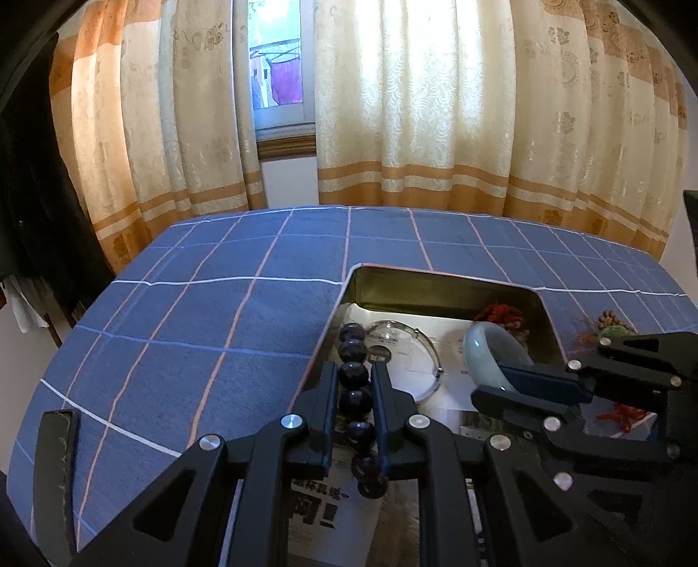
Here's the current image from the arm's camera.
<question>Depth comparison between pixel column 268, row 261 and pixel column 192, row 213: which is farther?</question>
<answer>Pixel column 192, row 213.</answer>
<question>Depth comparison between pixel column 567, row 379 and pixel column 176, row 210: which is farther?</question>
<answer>Pixel column 176, row 210.</answer>
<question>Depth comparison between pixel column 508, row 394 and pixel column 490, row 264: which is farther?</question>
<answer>Pixel column 490, row 264.</answer>
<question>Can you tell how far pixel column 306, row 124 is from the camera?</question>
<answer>67.0 cm.</answer>
